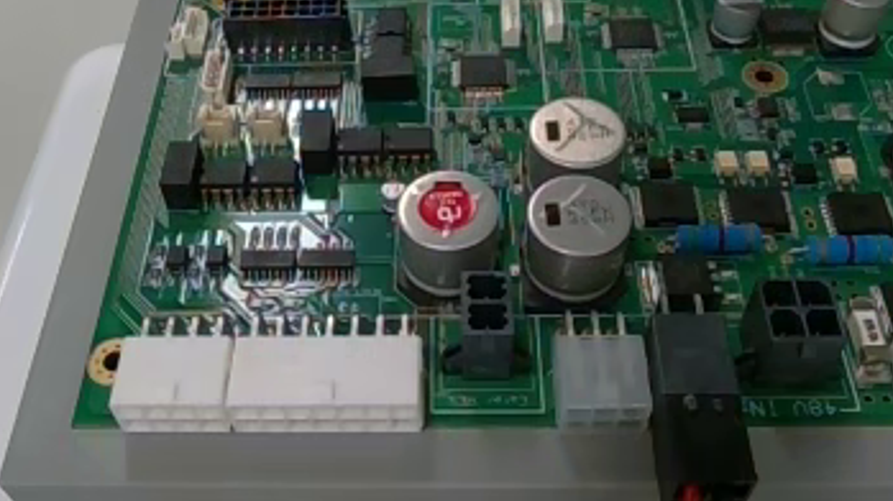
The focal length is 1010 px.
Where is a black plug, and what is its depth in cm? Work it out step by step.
Position in the image: (697, 407)
Opposite edges: (654, 418), (740, 407)
Size in the image = sqrt((740 - 654)^2 + (418 - 407)^2) = 87 px
Actual size ≈ 1.3 cm
Distance from the camera = focal length * actual size / size in the image = 1010 * 1.3 / 87 = 15.1 cm
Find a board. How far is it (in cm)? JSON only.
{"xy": [451, 6], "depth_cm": 23.2}
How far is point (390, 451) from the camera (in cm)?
16.2
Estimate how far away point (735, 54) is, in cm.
21.6
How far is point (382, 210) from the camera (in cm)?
19.5
